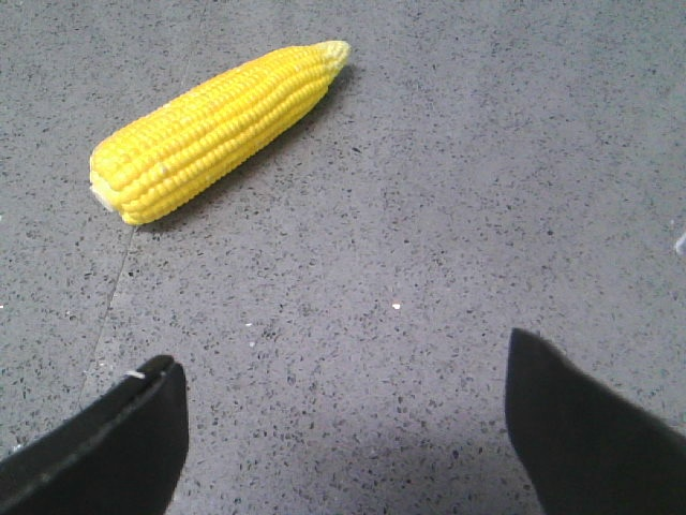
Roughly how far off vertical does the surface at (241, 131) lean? 27 deg
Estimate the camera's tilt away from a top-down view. 32 deg
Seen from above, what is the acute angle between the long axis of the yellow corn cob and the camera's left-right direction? 46 deg
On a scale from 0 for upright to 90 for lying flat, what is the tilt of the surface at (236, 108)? 61 deg
